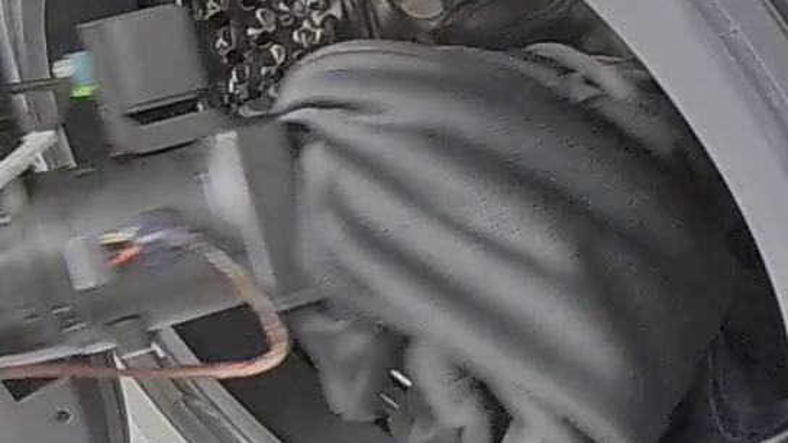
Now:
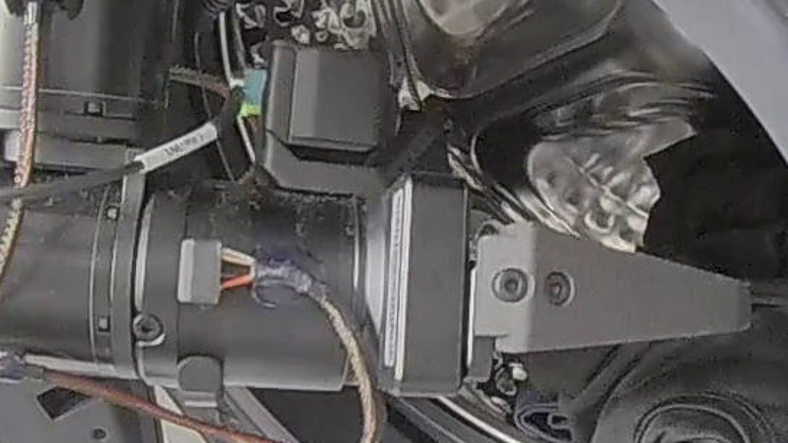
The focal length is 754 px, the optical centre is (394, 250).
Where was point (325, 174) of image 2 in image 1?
moved
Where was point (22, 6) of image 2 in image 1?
moved
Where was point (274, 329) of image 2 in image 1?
moved
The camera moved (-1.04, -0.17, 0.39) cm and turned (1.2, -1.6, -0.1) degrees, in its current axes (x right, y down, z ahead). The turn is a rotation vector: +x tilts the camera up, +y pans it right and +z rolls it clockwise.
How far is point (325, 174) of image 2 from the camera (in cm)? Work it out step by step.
Same point in image 1: it moved, so can't triangulate
Depth ≈ 18.2 cm
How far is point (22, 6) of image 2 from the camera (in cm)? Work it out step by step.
Same point in image 1: it moved, so can't triangulate
Depth ≈ 16.2 cm
